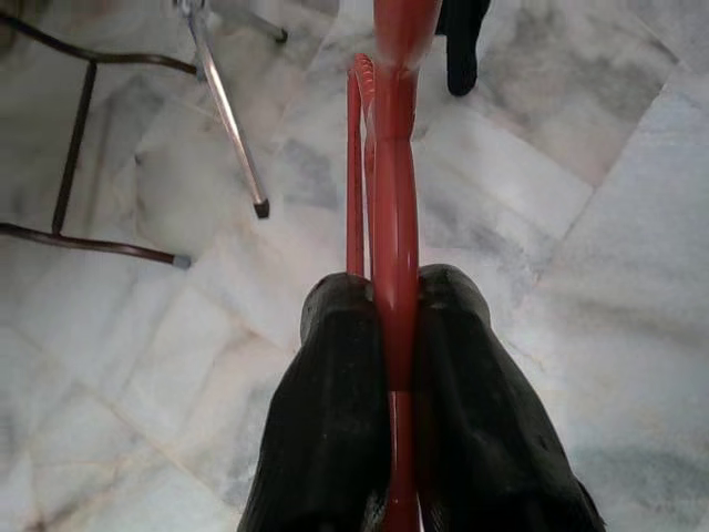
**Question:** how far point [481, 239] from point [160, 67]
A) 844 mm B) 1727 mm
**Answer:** A) 844 mm

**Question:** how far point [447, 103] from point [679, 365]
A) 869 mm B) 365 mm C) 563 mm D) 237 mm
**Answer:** C) 563 mm

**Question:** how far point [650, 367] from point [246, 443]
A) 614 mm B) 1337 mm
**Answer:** A) 614 mm

